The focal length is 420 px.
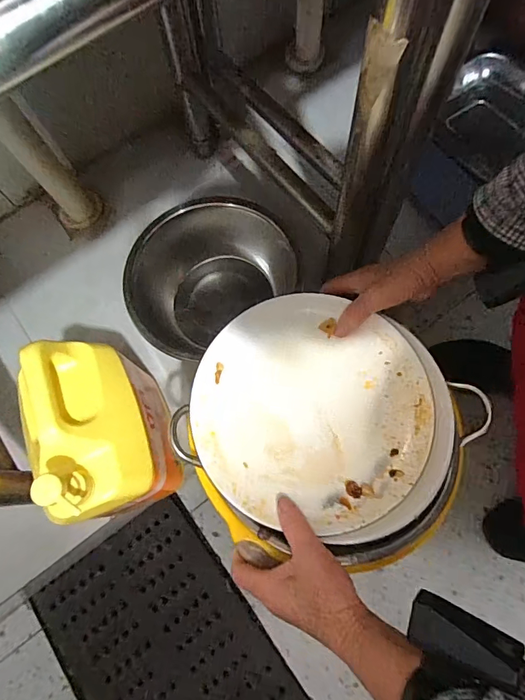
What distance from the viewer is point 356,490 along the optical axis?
0.417 meters

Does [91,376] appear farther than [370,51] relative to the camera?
Yes

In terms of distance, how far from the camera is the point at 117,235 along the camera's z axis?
765mm

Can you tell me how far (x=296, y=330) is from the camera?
46.6cm

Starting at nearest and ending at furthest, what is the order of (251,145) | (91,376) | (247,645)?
1. (91,376)
2. (251,145)
3. (247,645)

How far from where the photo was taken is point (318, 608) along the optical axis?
0.345 metres

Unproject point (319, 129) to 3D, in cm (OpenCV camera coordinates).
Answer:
(10.8, -41.4, 79.5)

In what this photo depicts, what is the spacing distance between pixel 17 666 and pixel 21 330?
1.848 ft

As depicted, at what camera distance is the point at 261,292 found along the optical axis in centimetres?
73.5

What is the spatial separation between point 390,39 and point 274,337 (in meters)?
0.276

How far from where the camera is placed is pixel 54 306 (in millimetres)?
717

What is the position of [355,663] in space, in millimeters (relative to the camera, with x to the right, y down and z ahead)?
(70, 235, 317)

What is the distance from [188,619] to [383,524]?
0.497 metres

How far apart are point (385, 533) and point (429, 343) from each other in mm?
486

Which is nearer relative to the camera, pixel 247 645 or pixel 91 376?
pixel 91 376

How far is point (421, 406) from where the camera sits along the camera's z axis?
43.5cm

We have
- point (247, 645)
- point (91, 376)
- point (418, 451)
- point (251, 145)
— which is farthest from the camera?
point (247, 645)

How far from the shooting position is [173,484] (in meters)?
0.602

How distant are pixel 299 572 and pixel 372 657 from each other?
8.0 cm

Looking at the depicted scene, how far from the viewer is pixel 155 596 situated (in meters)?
0.731

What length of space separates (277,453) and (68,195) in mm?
580

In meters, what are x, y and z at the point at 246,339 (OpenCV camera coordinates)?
(-0.018, -0.011, 0.462)

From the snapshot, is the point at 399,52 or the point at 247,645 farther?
the point at 247,645
